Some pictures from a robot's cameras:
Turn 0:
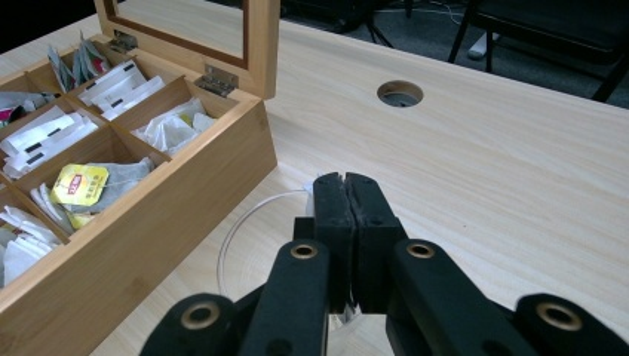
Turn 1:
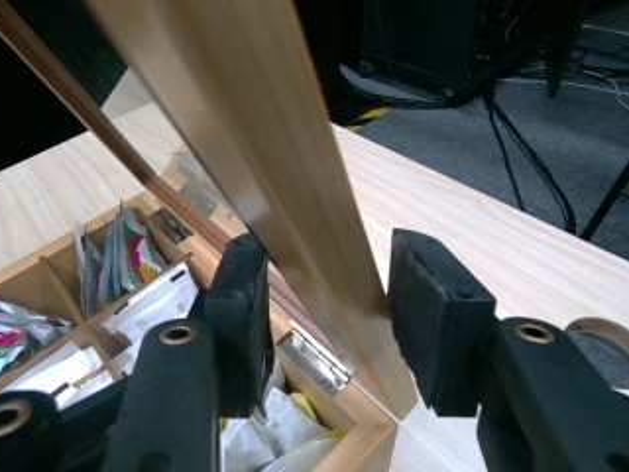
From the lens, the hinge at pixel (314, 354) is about 8.1 inches away.
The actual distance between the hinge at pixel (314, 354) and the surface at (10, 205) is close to 15.4 inches.
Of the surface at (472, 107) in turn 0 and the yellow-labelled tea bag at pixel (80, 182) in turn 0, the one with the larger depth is the surface at (472, 107) in turn 0.
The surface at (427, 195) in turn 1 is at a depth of 15.5 inches.
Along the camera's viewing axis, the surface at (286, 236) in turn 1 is 3.0 inches out.
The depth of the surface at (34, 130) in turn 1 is 32.9 inches.
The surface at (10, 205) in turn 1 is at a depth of 16.6 inches.
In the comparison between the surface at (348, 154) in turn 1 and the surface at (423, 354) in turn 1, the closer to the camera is the surface at (423, 354) in turn 1.
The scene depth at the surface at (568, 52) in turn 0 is 33.2 inches.
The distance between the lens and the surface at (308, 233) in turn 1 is 3.0 inches.
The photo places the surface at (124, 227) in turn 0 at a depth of 7.3 inches.
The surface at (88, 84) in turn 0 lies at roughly 10.7 inches from the camera.
